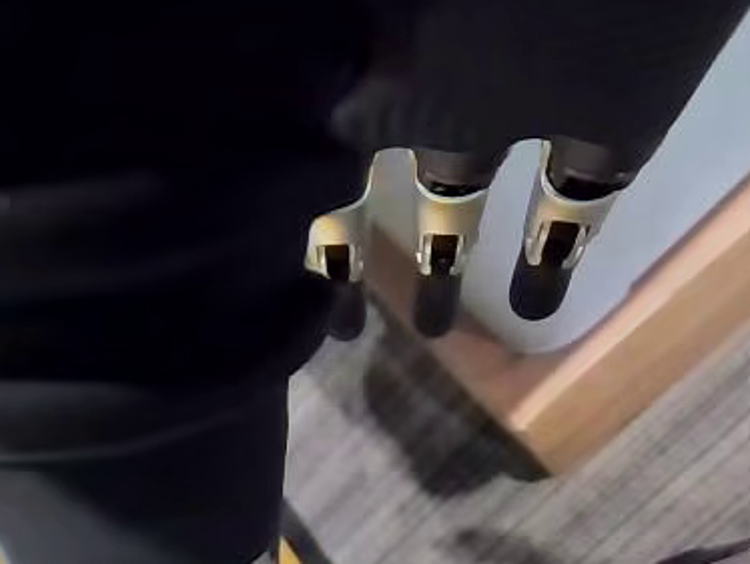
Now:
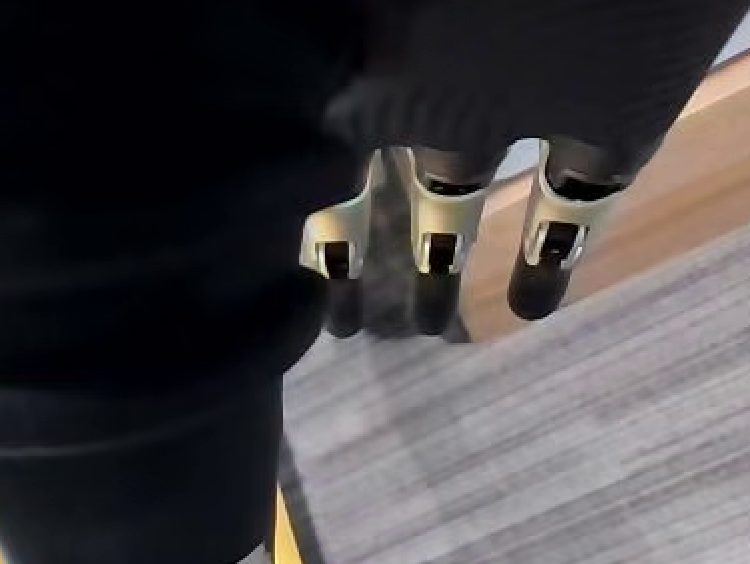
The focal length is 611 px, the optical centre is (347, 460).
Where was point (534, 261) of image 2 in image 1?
on the gripper
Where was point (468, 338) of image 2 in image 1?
[548, 475]
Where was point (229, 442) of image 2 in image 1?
on the gripper
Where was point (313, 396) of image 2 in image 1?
out of view
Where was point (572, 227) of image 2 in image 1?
on the gripper
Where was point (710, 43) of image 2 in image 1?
on the gripper
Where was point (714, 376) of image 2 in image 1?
out of view
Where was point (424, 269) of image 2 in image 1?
on the gripper
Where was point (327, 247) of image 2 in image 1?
on the gripper
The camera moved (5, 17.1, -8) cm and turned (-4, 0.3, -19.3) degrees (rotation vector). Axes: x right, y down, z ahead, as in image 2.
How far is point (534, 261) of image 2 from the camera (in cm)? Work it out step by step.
Match in image 1: it moves with the camera, so can't triangulate
Depth by eye ≈ 16.6 cm
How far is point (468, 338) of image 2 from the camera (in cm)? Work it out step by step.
Match in image 1: (548, 475)
Lens distortion: small
With the camera's turn undone = (548, 475) rotated by (4, -0.3, 19.3) degrees = (535, 498)
Shift in y = 498 - 338 = 160 px
Pixels from centre = 498 - 460 = 38 px
Depth = (focal length * move down - pixels from centre * move ahead) / shift = (611 * 17.1 - 38 * (-8)) / 160 = (10448.1 - (-304)) / 160 = 10752.1 / 160 = 67.2 cm
